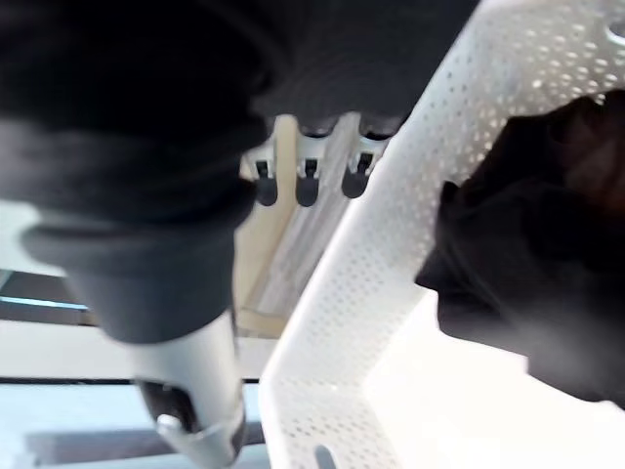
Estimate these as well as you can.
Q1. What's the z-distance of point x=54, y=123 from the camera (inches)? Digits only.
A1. 1.6

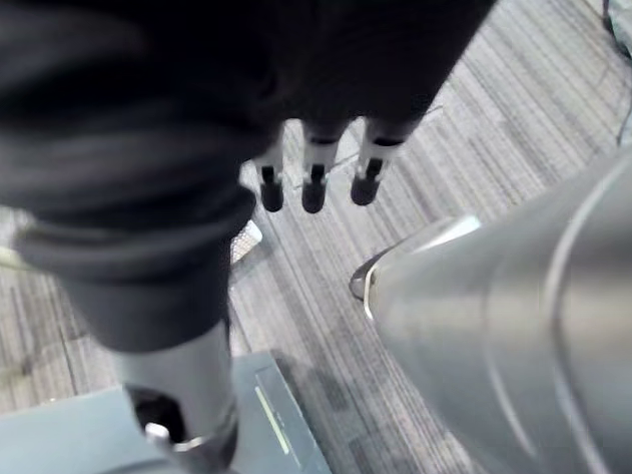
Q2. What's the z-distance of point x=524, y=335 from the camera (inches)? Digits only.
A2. 3.9

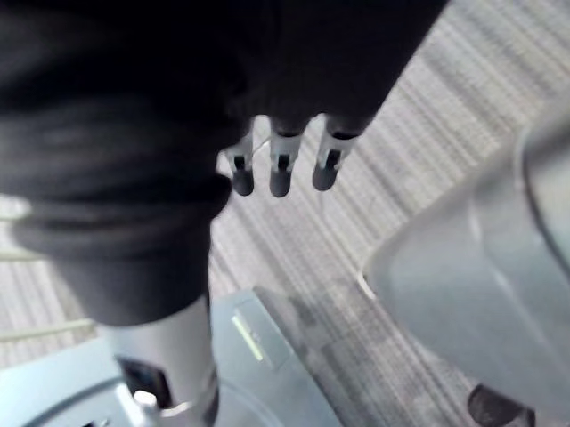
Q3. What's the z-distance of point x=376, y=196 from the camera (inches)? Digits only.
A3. 21.4

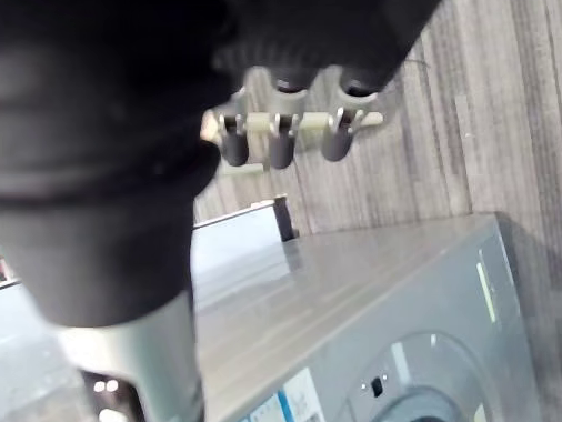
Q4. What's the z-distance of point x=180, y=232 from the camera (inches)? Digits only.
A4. 2.5

